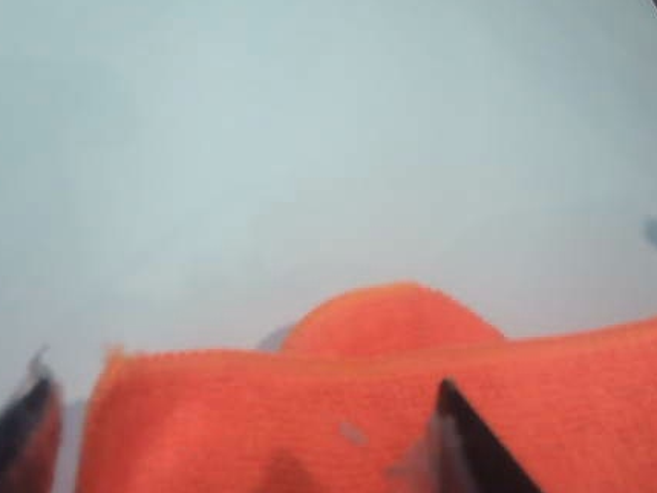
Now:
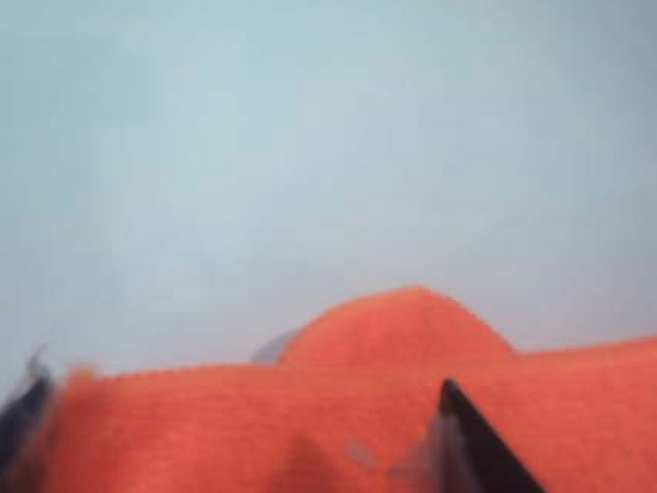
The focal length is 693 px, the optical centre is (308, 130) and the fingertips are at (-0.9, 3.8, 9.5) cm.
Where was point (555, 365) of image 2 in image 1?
[542, 350]
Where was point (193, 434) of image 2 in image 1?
[204, 417]
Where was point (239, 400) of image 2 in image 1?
[246, 385]
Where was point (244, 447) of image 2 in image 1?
[249, 429]
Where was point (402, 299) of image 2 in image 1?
[394, 292]
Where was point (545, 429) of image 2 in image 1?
[528, 409]
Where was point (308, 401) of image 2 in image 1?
[307, 386]
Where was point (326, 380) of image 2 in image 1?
[325, 367]
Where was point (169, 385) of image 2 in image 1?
[184, 367]
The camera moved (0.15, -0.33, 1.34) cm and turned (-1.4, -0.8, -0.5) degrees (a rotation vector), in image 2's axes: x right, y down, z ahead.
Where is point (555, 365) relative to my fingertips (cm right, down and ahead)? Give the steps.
Match in image 1: (542, 350)
Lens distortion: small
Without the rotation = (542, 350) rotated by (1.4, 0.8, 0.5) degrees = (549, 335)
Parallax in y = 335 − 365 = -30 px
Pixels from centre = 335 − 130 = 205 px
Depth = (focal length × move down − pixels from centre × move ahead) / parallax = (693 × (-0.33) − 205 × 1.34) / (-30) = (-228.69 − 274.7) / (-30) = -503.39 / (-30) = 16.8 cm
Right of the camera = (x − centre x) × depth / focal length = (555 − 308) × 16.8 / 693 = 6.0 cm
Down from the camera = (y − centre y) × depth / focal length = (365 − 130) × 16.8 / 693 = 5.7 cm
From the fingertips = (right, down, depth) − fingertips = (6.0, 5.7, 16.8) − (-0.9, 3.8, 9.5) = (6.9, 1.9, 7.3) cm
Between the fingers? no
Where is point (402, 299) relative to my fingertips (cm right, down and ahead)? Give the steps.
Match in image 1: (394, 292)
Lens distortion: small
Without the rotation = (394, 292) rotated by (1.4, 0.8, 0.5) degrees = (402, 275)
Parallax in y = 275 − 299 = -24 px
Pixels from centre = 275 − 130 = 145 px
Depth = (focal length × move down − pixels from centre × move ahead) / parallax = (693 × (-0.33) − 145 × 1.34) / (-24) = (-228.69 − 194.3) / (-24) = -422.99 / (-24) = 17.6 cm
Right of the camera = (x − centre x) × depth / focal length = (402 − 308) × 17.6 / 693 = 2.4 cm
Down from the camera = (y − centre y) × depth / focal length = (299 − 130) × 17.6 / 693 = 4.3 cm
From the fingertips = (right, down, depth) − fingertips = (2.4, 4.3, 17.6) − (-0.9, 3.8, 9.5) = (3.3, 0.5, 8.1) cm
Between the fingers? no
